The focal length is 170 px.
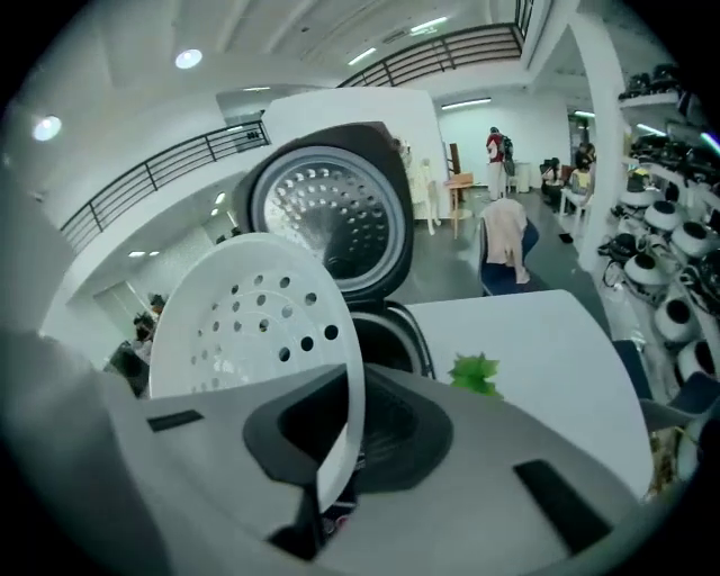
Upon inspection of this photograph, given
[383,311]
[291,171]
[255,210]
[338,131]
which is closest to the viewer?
[338,131]

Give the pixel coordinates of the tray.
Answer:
[253, 320]

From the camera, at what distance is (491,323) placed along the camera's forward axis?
38.3cm

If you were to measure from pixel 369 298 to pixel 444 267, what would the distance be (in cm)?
185.8

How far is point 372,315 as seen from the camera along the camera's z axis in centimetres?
29.9

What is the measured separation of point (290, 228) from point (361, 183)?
0.438ft

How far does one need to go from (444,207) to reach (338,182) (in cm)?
293.5

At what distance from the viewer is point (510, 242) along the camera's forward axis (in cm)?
74.2

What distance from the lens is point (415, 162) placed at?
7.519 feet

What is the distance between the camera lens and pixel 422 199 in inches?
88.94

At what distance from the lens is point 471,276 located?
1614 mm

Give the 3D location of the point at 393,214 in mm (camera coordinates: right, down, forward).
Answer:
(45, -89, 208)

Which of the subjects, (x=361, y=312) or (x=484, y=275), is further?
(x=484, y=275)

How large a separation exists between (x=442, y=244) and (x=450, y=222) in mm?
802

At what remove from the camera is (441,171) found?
2.177 meters

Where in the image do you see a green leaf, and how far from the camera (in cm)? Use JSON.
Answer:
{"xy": [476, 372], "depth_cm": 24.6}

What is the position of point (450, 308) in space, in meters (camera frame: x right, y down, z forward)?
(0.277, 0.077, 0.469)

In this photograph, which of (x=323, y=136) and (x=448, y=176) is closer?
(x=323, y=136)

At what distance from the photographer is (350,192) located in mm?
202
